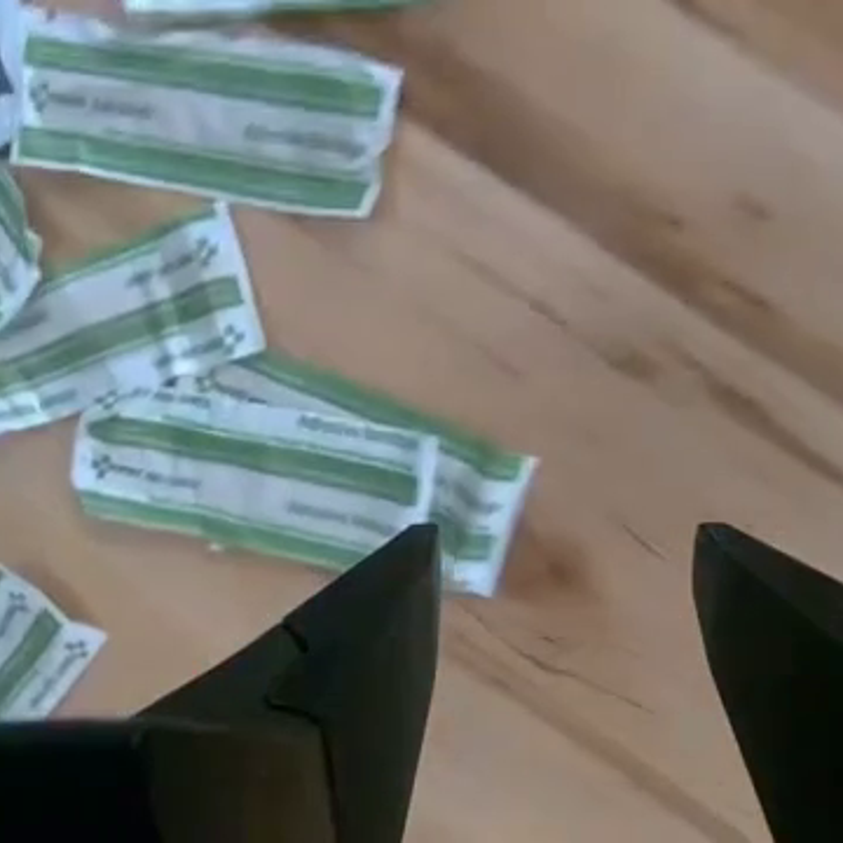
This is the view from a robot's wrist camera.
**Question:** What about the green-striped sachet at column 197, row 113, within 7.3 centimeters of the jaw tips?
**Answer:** Nope.

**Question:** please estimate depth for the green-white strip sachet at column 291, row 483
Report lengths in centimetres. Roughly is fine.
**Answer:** Approximately 17 centimeters.

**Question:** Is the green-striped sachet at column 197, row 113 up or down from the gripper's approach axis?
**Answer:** Move up.

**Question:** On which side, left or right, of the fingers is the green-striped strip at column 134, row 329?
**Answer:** Going by the photo, left.

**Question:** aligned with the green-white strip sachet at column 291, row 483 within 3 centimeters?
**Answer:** Nope.

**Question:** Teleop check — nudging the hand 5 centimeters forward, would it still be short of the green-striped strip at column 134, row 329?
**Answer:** Yep.

